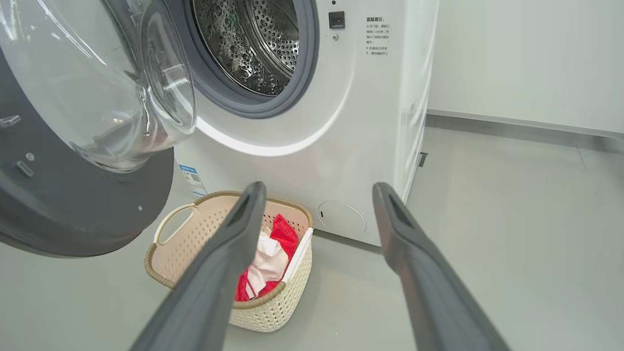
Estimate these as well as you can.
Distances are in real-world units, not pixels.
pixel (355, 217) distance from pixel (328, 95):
25 cm
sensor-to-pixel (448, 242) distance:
60 cm
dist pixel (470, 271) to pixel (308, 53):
50 cm
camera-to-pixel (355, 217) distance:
54 cm
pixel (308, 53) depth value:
39 cm
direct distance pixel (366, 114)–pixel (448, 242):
37 cm
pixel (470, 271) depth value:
54 cm
